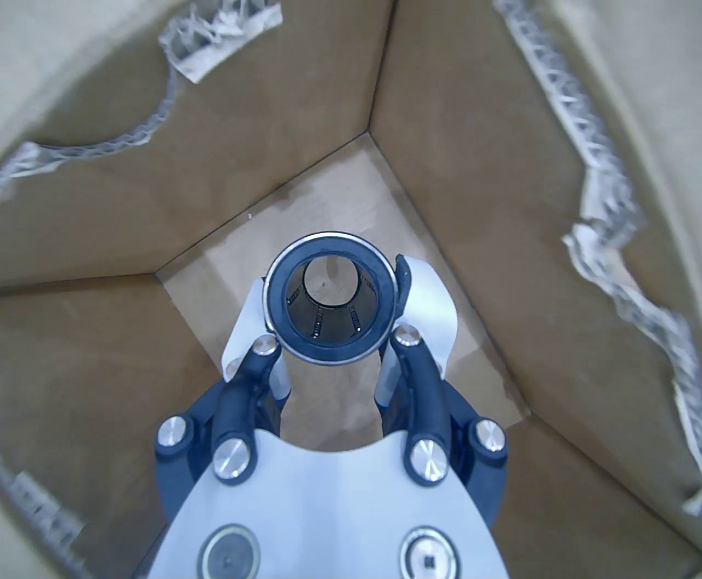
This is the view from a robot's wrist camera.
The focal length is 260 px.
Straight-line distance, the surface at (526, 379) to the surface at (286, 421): 20.2 cm.
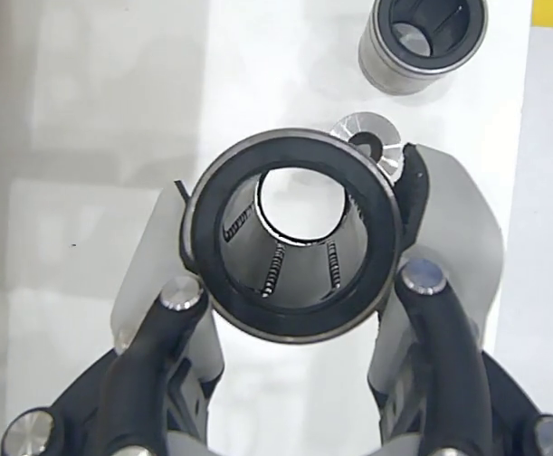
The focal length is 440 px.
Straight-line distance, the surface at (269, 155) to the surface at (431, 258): 4.4 cm.
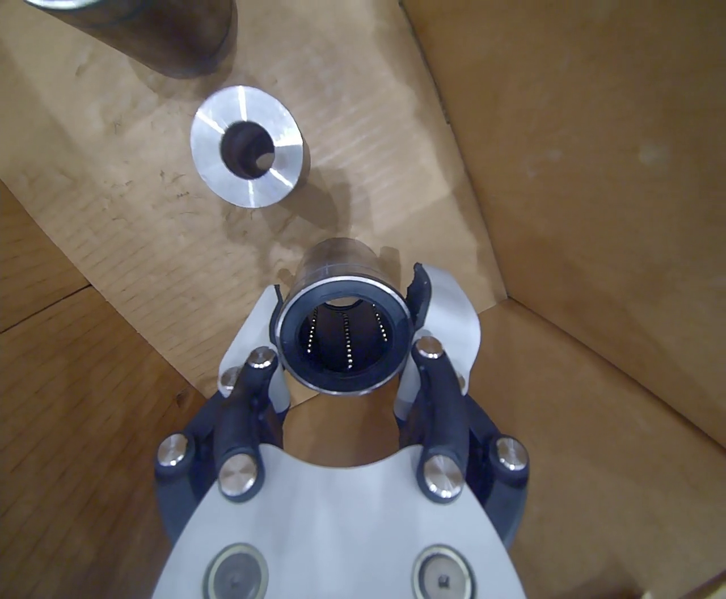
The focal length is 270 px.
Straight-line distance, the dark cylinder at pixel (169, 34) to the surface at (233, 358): 10.9 cm.
